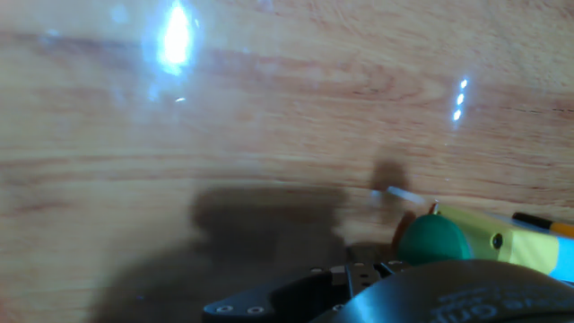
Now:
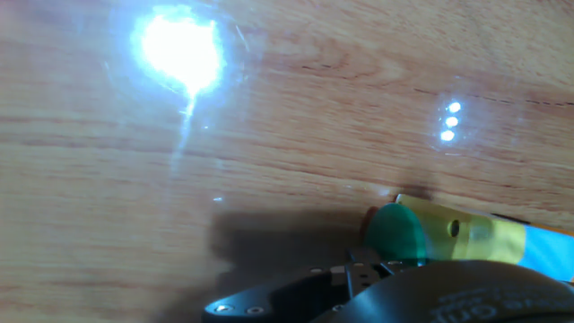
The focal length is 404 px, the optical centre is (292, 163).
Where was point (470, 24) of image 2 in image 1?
[502, 43]
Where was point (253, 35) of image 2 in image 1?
[308, 67]
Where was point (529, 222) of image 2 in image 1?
[555, 219]
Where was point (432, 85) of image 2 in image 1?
[469, 101]
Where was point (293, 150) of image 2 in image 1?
[347, 168]
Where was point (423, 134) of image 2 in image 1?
[462, 146]
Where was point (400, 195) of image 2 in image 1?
[438, 203]
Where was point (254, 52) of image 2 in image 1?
[309, 83]
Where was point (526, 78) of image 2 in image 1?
[552, 89]
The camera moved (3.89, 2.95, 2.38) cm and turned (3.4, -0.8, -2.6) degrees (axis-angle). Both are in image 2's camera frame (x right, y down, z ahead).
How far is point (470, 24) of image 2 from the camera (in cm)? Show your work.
Same point in image 1: (502, 43)
Lens distortion: small
With the camera's turn undone = (502, 43) rotated by (-3.4, 0.8, 2.6) degrees = (511, 78)
Parallax in y = 78 - 24 = 54 px
Pixels from centre = 78 - 163 = -85 px
Depth = (focal length · move down - pixels from centre · move ahead) / parallax = (404 · 2.95 - (-85) · 2.38) / 54 = (1191.8 - (-202.3)) / 54 = 1394.1 / 54 = 25.8 cm
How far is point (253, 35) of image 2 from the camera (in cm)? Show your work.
Same point in image 1: (308, 67)
Lens distortion: small
With the camera's turn undone = (308, 67) rotated by (-3.4, 0.8, 2.6) degrees = (317, 93)
Parallax in x = 317 - 253 = 64 px
Pixels from centre = 317 - 292 = 25 px
Depth = (focal length · move right - pixels from centre · move ahead) / parallax = (404 · 3.89 - 25 · 2.38) / 64 = (1571.56 - 59.5) / 64 = 1512.06 / 64 = 23.6 cm
